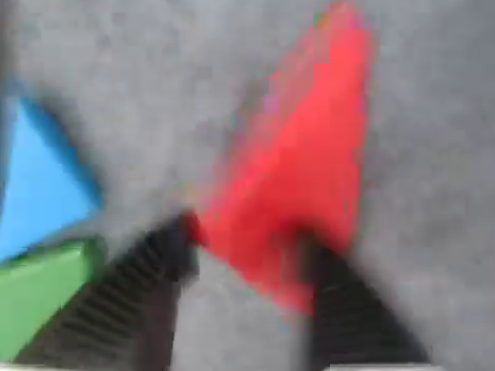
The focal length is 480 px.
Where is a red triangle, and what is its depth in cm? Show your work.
Position in the image: (293, 172)
Endpoints: (246, 280), (370, 49)
Size in the image = √((370 - 246)² + (280 - 49)²) = 262 px
True size ≈ 6.4 cm
Distance from the camera = focal length · true size / size in the image = 480 · 6.4 / 262 = 11.7 cm
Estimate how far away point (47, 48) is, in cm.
11.2
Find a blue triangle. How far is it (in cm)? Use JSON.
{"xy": [50, 193], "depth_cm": 11.7}
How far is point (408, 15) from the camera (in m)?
0.113
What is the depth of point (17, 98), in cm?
11.2
